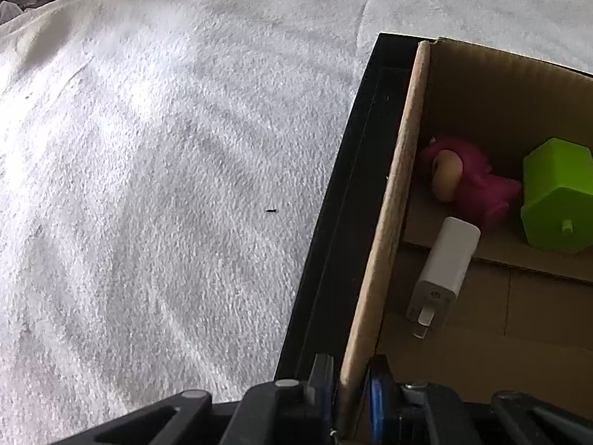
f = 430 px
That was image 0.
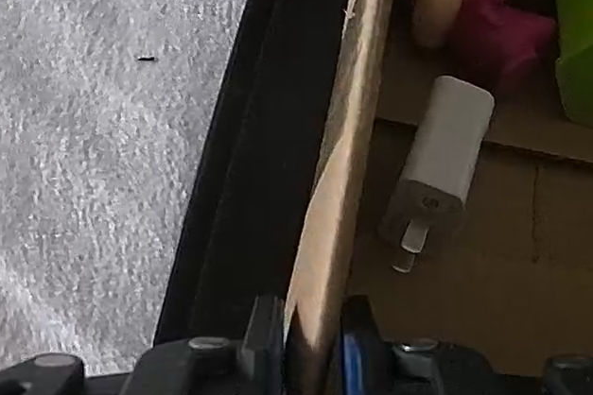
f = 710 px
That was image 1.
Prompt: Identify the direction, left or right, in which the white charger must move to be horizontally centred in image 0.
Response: Left.

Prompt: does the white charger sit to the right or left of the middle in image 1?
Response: Right.

